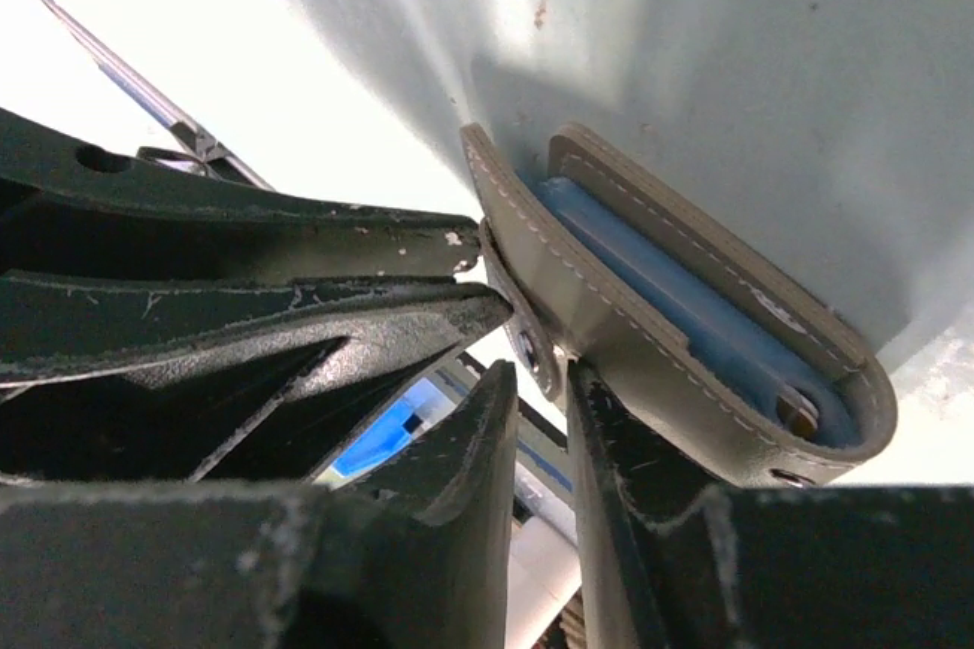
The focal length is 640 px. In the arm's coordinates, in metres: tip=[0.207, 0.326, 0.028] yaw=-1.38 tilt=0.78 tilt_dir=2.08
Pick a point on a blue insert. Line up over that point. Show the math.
Blue insert: pixel (739, 351)
Going straight down, the gripper lands at: (542, 367)
Offset right in the image ≈ 0.033 m
Offset up in the image ≈ 0.056 m
Image right, in the arm's axes = (cos(yaw), sin(yaw)) = (cos(-1.38), sin(-1.38)) = (0.190, -0.982)
Image up, in the arm's axes = (-sin(yaw), cos(yaw)) = (0.982, 0.190)
Move = offset right × image right + offset up × image up = 0.033 × (0.190, -0.982) + 0.056 × (0.982, 0.190) = (0.061, -0.022) m
Goal = tip + move = (0.207, 0.326) + (0.061, -0.022) = (0.268, 0.304) m
Length of the move = √(0.061² + (-0.022)²) = 0.065 m
Already lined up (within 0.02 m)? 0.065 ≥ 0.02, so no
